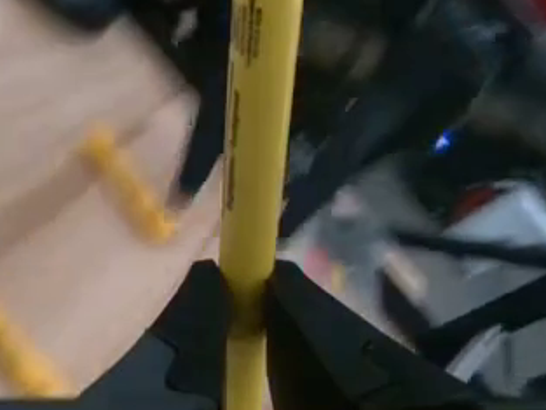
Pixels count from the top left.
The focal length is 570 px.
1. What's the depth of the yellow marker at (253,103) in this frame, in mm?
85 mm
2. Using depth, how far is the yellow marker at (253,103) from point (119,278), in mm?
400 mm
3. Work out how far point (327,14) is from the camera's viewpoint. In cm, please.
19.9 cm
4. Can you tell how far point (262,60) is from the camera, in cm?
8.2 cm
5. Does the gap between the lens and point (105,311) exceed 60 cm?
No
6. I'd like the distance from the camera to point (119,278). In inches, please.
18.0 in
